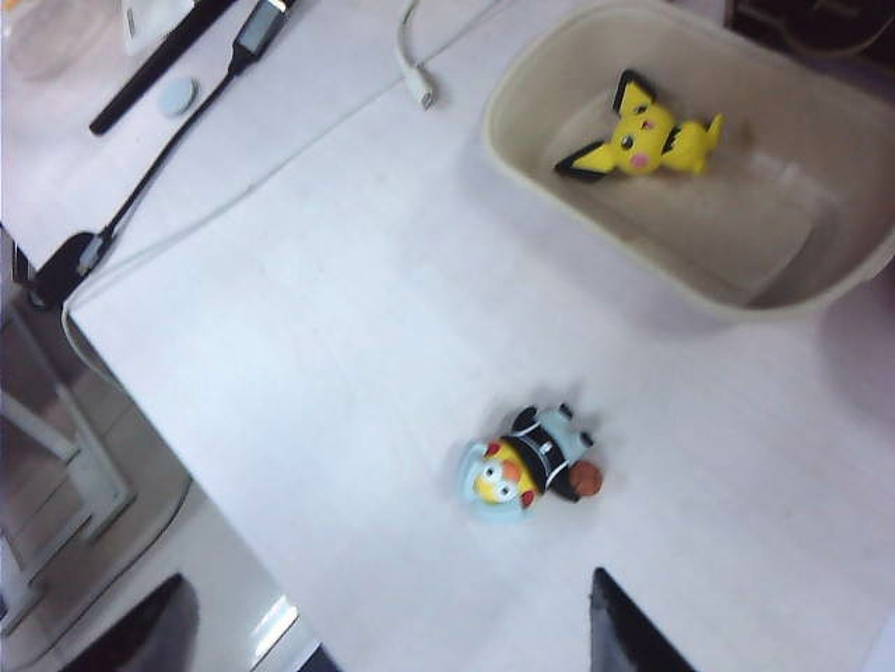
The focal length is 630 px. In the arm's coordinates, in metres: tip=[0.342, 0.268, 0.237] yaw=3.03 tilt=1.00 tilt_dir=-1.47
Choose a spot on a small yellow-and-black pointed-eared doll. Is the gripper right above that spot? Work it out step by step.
Small yellow-and-black pointed-eared doll: at (645, 129)
Going straight down, the gripper lands at: (589, 608)
Offset right in the picture ≈ 0.047 m
Offset up in the picture ≈ 0.214 m
Picture right, in the arm's axes = (cos(yaw), sin(yaw)) = (cos(3.03), sin(3.03)) = (-0.994, 0.111)
Picture up, in the arm's axes = (-sin(yaw), cos(yaw)) = (-0.111, -0.994)
Move = offset right · picture right + offset up · picture up = 0.047 · (-0.994, 0.111) + 0.214 · (-0.111, -0.994) = (-0.070, -0.207) m
Target = tip + move = (0.342, 0.268) + (-0.070, -0.207) = (0.272, 0.061) m
Distance to move = √((-0.070)² + (-0.207)²) = 0.219 m
Lined up (within 0.02 m)? 0.219 ≥ 0.02, so no
